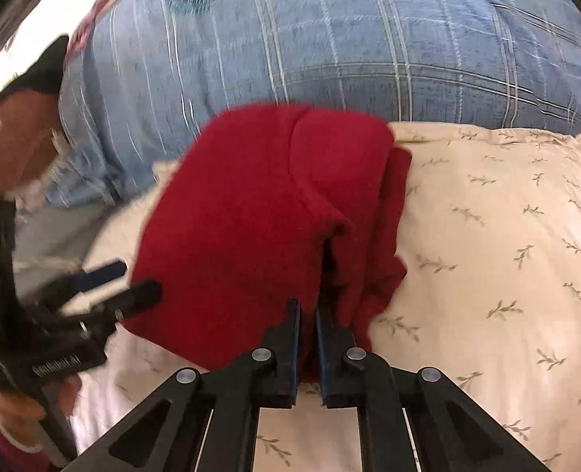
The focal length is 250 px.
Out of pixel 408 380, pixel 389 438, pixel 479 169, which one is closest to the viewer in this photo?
pixel 389 438

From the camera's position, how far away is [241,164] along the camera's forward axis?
0.572 feet

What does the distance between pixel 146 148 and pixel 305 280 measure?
404 mm

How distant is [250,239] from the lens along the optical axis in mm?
135

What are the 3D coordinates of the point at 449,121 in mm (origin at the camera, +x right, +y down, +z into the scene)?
(200, -149, 238)

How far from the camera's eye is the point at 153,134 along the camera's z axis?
348 millimetres

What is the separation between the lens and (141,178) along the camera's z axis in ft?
1.401

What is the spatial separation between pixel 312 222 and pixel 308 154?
60mm

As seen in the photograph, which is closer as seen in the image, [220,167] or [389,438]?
[389,438]

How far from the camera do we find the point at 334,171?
14.3cm

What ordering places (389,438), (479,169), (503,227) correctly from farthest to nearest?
(479,169) > (503,227) > (389,438)

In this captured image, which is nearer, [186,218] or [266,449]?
[266,449]

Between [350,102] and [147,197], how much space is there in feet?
1.075

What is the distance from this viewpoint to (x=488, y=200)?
0.466 feet

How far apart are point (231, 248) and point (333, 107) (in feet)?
0.773

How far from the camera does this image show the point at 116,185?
0.431 metres

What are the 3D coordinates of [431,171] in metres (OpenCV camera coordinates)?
(0.123, -0.057, 0.184)

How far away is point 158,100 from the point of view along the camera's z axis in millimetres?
318

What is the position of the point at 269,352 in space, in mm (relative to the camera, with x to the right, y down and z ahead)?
(-8, 40, 77)

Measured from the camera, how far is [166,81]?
0.981ft

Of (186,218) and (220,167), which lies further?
(220,167)

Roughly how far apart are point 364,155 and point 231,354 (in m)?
0.149

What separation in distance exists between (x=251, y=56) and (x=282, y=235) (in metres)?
0.277
